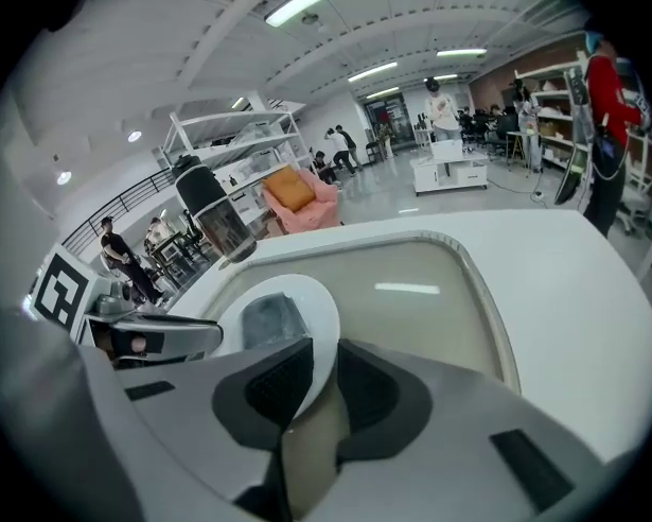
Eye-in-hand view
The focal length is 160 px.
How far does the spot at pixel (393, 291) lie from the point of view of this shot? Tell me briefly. I'd estimate 13.8 cm.
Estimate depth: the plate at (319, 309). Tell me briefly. Somewhere near 13.7 cm.
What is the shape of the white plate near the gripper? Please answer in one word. Round
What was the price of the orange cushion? The photo cannot show its price.
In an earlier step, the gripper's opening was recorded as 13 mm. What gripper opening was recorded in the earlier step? It was 13 mm.
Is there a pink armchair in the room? Yes, there is a pink armchair in the room.
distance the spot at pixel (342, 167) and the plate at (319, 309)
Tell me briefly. Estimated: 531.4 cm.
